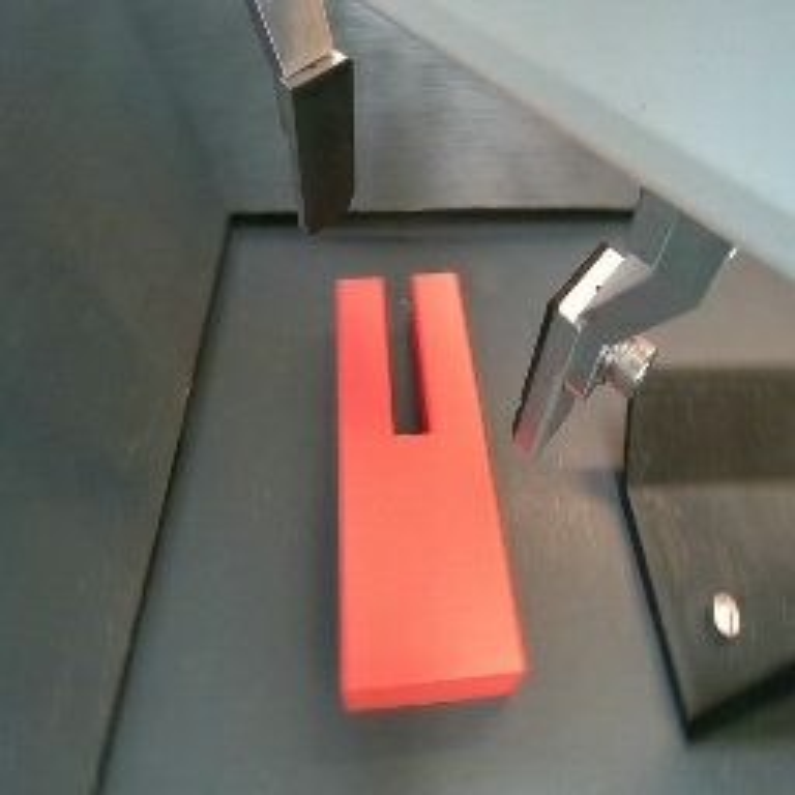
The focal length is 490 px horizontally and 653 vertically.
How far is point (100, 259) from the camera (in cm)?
22.0
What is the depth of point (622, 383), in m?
0.11
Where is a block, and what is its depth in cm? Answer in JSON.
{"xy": [430, 613], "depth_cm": 17.3}
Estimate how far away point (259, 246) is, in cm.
30.0
